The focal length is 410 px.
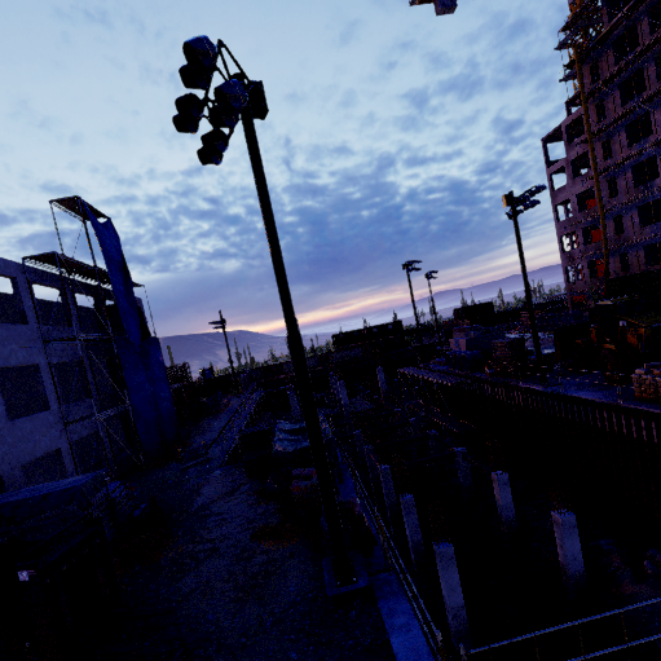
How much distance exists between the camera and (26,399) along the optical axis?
2339 centimetres

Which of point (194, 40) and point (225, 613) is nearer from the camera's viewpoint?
point (194, 40)

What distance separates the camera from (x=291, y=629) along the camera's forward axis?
786cm

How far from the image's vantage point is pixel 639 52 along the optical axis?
39372 millimetres

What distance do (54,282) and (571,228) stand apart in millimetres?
55145

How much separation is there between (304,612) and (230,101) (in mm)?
10406

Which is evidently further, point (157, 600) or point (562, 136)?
point (562, 136)

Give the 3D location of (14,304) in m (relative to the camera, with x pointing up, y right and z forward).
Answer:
(1.38, -18.85, 24.61)

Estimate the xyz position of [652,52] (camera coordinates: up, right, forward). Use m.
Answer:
(24.54, 28.74, 39.62)

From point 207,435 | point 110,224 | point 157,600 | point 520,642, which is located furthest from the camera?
point 207,435

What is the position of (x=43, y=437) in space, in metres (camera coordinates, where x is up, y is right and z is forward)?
(-4.83, -12.69, 17.73)

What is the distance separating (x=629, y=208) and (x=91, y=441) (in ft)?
179

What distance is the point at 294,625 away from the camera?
796 centimetres

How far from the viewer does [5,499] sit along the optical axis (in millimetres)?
12178

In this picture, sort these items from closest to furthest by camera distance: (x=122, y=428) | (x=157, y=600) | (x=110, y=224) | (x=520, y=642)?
(x=157, y=600) < (x=520, y=642) < (x=110, y=224) < (x=122, y=428)

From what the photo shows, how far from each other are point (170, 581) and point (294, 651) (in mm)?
5050

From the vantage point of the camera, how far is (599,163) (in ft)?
155

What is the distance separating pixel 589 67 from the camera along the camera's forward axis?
4675cm

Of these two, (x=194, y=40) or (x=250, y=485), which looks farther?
(x=250, y=485)

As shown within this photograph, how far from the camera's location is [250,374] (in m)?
66.1

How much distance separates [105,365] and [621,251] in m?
53.0

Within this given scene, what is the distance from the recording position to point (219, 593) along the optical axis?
9.68 metres

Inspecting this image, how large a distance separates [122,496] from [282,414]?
52.8 metres
